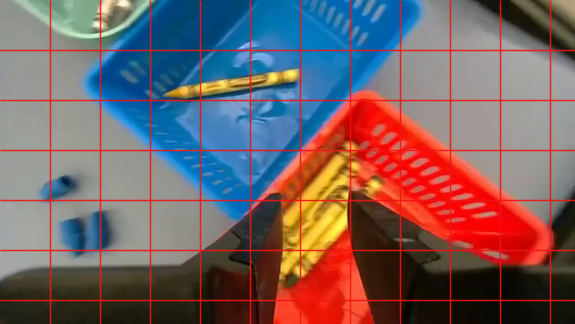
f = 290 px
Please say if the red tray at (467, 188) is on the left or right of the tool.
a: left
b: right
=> b
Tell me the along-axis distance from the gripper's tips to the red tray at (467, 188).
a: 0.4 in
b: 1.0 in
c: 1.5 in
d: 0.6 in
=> c
